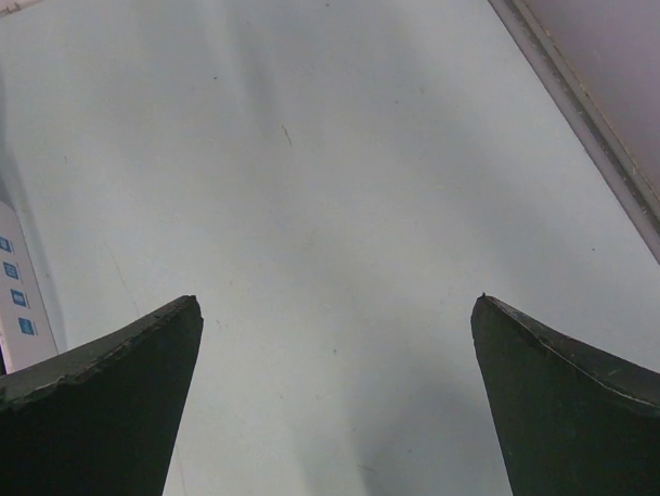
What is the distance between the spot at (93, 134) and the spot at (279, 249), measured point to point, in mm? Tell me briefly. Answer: Straight-line distance, the spot at (93, 134) to the spot at (279, 249): 248 millimetres.
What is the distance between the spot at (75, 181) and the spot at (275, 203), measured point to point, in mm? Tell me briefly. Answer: Straight-line distance, the spot at (75, 181) to the spot at (275, 203): 216 millimetres.
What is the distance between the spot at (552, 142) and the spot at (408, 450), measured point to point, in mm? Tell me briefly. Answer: Straight-line distance, the spot at (552, 142) to the spot at (408, 450): 295 millimetres.
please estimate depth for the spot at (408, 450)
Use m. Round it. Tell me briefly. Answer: The spot at (408, 450) has a depth from the camera of 0.36 metres.
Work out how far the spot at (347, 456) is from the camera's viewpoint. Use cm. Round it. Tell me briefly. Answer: Looking through the camera, the spot at (347, 456) is about 36 centimetres away.
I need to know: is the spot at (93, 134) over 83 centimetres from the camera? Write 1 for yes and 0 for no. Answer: 0
